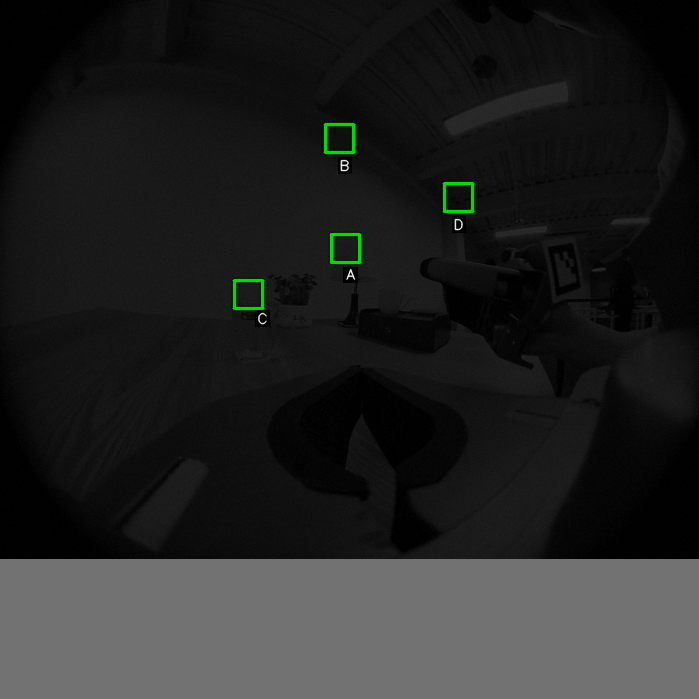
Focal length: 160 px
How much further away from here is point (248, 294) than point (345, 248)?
Point (248, 294) is farther from the camera than point (345, 248) by 0.29 meters.
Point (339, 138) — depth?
The estimated depth of point (339, 138) from the camera is 1.47 meters.
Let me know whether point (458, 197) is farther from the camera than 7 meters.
no
